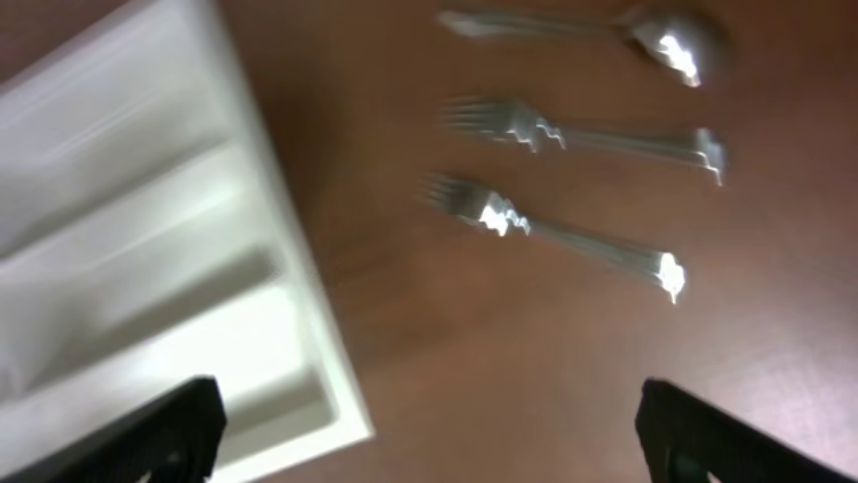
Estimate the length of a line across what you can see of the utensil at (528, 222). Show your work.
Real size ≈ 18.5 cm
Endpoints: (429, 184), (684, 282)
Apparent size = √((684 − 429)² + (282 − 184)²) = 273 px
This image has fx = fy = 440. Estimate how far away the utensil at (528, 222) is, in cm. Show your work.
Distance from the camera = focal length × real size ÷ apparent size = 440 × 18.5 ÷ 273 = 29.8 cm
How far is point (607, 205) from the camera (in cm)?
29.5
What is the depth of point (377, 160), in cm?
32.4
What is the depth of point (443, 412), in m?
0.313
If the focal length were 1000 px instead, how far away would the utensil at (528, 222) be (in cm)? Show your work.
Distance from the camera = focal length × real size ÷ apparent size = 1000 × 18.5 ÷ 273 = 67.8 cm
